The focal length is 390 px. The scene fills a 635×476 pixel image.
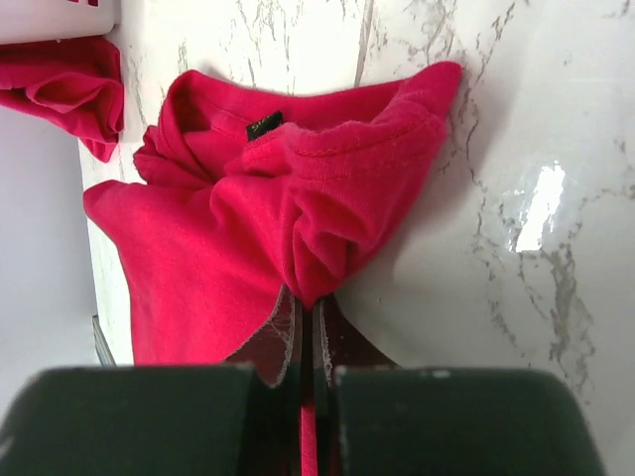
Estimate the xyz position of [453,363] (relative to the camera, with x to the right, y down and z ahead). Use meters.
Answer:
(0.040, 0.036, 0.113)

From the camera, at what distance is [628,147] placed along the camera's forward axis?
7.4 cm

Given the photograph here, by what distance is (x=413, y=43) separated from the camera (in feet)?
0.351

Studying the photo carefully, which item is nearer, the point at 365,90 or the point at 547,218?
the point at 547,218

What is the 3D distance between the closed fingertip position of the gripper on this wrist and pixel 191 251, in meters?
0.061

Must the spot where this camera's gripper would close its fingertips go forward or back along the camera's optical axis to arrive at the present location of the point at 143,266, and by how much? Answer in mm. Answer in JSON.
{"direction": "forward", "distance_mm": 63}

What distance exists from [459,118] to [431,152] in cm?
1.3

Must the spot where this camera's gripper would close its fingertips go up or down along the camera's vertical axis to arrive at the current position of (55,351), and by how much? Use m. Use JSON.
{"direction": "down", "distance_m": 0.199}

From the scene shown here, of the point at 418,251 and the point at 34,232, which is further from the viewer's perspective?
the point at 34,232

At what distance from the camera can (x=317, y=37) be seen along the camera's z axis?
0.449ft

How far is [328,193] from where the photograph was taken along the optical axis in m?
0.106

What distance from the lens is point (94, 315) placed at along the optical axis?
0.760m

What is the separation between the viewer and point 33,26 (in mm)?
277

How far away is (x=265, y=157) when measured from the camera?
0.146 metres

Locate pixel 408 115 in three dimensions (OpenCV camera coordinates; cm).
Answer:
(2.3, -3.0, 9.5)

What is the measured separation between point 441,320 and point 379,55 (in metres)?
0.082

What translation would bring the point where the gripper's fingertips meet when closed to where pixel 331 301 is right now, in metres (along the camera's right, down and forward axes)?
(0.007, -0.001, -0.027)

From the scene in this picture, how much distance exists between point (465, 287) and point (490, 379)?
0.254 ft

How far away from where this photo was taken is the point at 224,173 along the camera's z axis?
0.185m

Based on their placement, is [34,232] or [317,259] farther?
[34,232]

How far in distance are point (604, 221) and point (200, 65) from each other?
20.5 centimetres

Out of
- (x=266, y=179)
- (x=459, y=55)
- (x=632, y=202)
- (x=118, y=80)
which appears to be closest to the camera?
(x=632, y=202)

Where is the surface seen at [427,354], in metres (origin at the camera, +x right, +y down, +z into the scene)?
(0.035, 0.036, 0.120)

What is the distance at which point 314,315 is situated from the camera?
0.363 feet

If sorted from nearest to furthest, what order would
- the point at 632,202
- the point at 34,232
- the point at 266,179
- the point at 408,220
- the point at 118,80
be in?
the point at 632,202 → the point at 408,220 → the point at 266,179 → the point at 118,80 → the point at 34,232

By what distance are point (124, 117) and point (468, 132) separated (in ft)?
1.130

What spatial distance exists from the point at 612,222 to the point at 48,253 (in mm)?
790
